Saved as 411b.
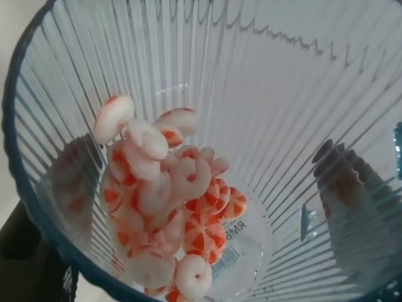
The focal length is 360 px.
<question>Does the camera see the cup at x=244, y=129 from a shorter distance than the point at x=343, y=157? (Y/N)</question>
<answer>N.</answer>
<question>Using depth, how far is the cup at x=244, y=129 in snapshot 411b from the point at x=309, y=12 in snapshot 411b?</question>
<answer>Around 0.050 m.</answer>
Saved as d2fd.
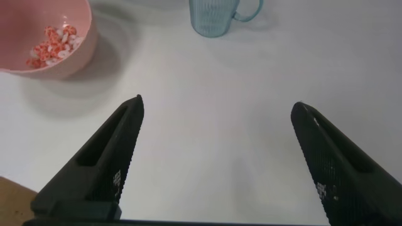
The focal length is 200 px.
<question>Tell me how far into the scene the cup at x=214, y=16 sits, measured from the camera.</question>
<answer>Around 0.299 m.</answer>
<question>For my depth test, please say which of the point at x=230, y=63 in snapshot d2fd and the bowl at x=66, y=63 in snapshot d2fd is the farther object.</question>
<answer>The point at x=230, y=63 in snapshot d2fd.</answer>
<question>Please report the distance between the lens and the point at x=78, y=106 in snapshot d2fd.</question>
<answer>Around 0.304 m.</answer>
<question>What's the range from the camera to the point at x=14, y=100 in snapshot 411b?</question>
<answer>Around 0.076 m.</answer>
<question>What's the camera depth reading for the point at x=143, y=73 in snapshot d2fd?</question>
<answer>Around 0.326 m.</answer>
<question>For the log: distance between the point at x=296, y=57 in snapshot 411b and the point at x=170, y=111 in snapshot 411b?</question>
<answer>Around 0.051 m.</answer>
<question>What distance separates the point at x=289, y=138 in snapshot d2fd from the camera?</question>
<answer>Around 0.315 m.</answer>
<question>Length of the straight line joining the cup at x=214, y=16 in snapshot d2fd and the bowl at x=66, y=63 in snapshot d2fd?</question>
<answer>Around 0.209 m.</answer>
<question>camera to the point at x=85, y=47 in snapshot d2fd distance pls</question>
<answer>Around 0.267 m.</answer>
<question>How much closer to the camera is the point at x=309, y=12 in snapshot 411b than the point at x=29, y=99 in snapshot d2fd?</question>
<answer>0.181 m.</answer>
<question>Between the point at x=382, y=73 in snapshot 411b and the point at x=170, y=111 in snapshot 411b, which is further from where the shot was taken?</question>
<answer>The point at x=170, y=111 in snapshot 411b.</answer>
